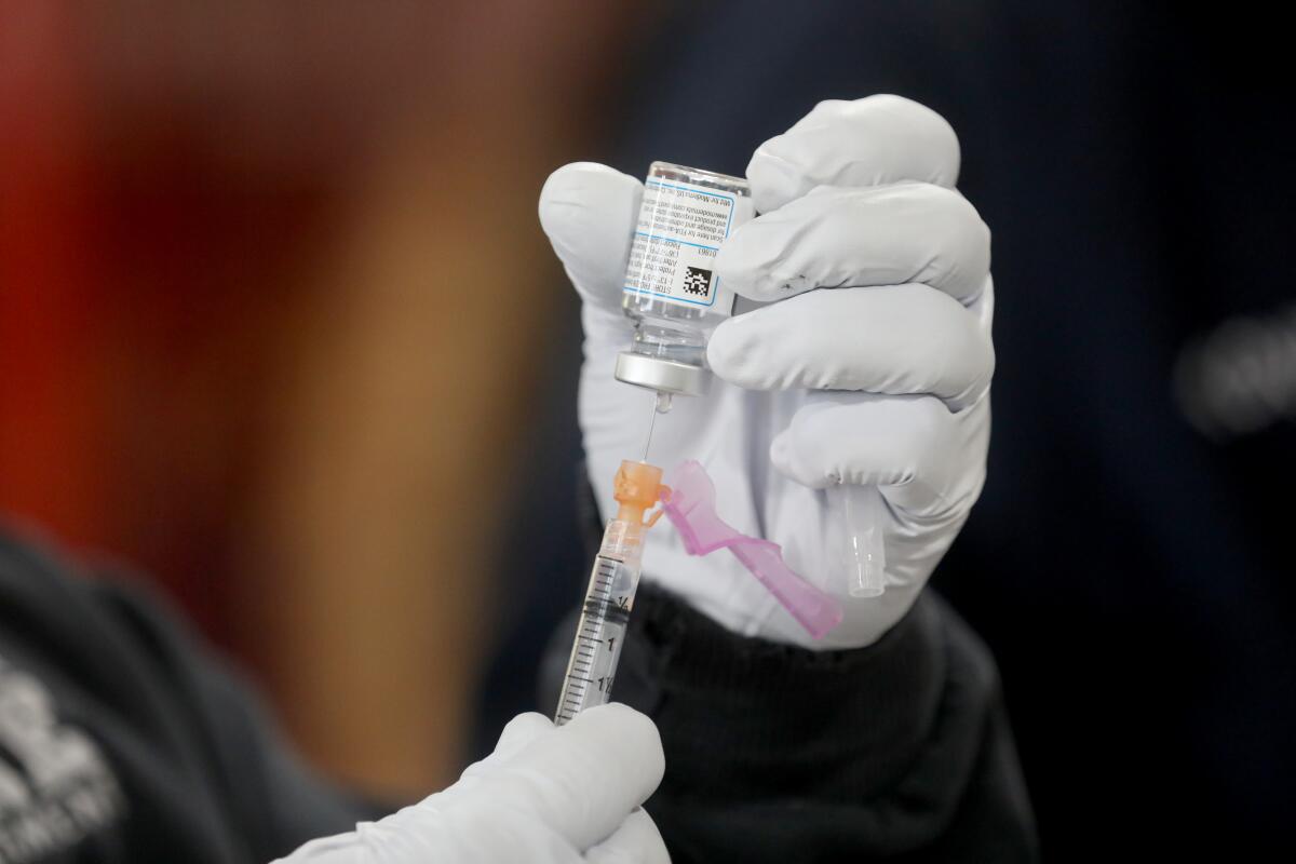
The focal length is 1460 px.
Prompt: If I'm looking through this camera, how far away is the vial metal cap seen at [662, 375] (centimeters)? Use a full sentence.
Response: The z-distance from the camera to the vial metal cap seen at [662, 375] is 30.6 cm.

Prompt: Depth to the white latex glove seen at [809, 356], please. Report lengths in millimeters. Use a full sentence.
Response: Along the camera's viewing axis, the white latex glove seen at [809, 356] is 295 mm out.

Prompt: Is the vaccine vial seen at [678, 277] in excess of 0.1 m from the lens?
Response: Yes.

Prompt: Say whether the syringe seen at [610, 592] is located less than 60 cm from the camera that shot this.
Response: Yes.

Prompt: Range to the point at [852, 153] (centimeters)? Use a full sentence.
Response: The point at [852, 153] has a depth from the camera of 30.2 cm.

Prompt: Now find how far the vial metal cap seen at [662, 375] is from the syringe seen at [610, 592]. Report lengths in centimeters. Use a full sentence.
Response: The syringe seen at [610, 592] and the vial metal cap seen at [662, 375] sit about 4.9 cm from each other.

